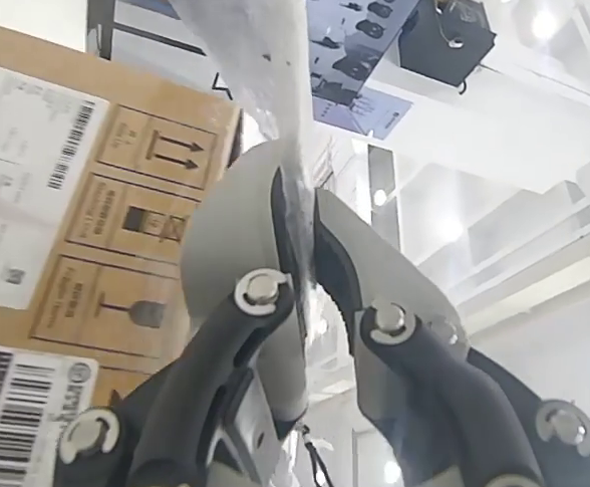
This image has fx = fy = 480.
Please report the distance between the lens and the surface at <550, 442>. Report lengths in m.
Approximately 0.069 m.
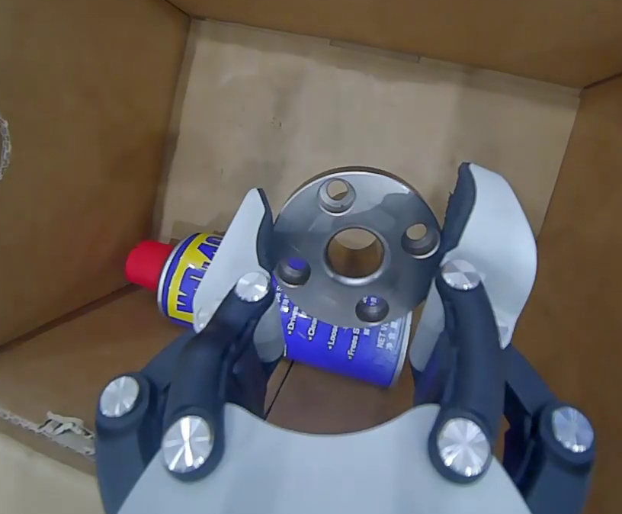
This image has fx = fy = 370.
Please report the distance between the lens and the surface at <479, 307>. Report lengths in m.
Approximately 0.077 m.
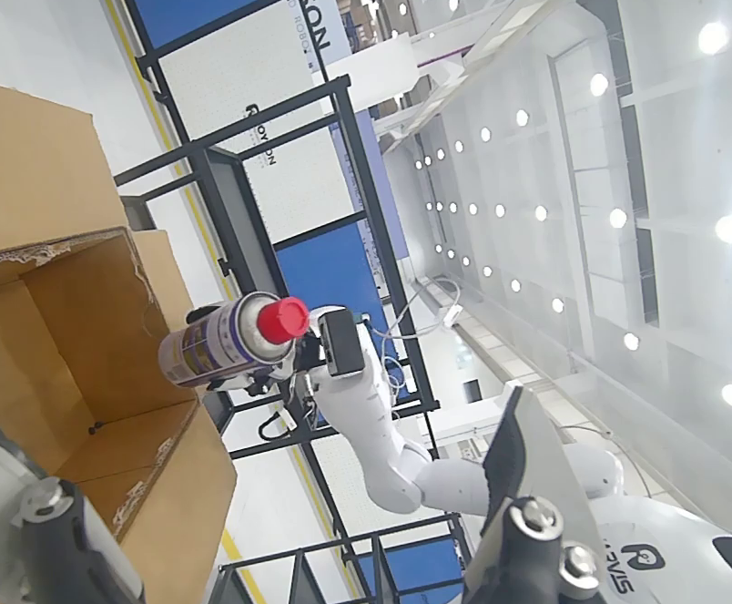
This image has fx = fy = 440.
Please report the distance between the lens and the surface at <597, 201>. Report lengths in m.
Approximately 5.220 m.
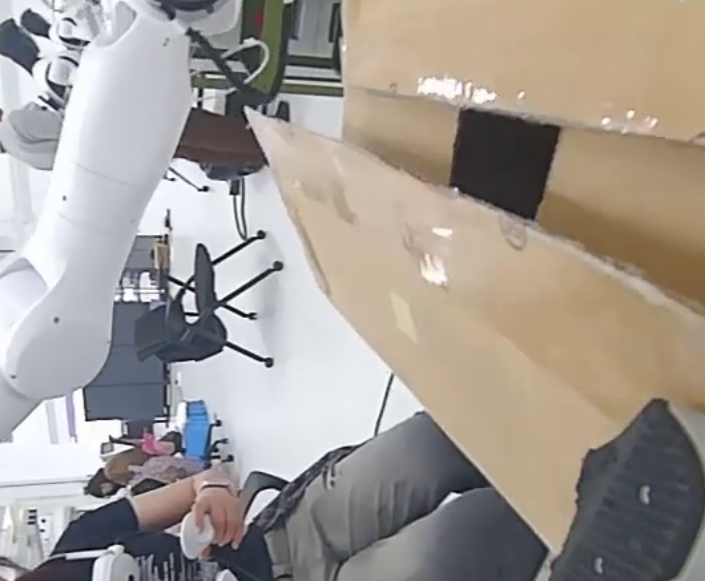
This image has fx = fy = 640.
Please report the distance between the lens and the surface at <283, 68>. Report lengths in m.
Approximately 1.825 m.
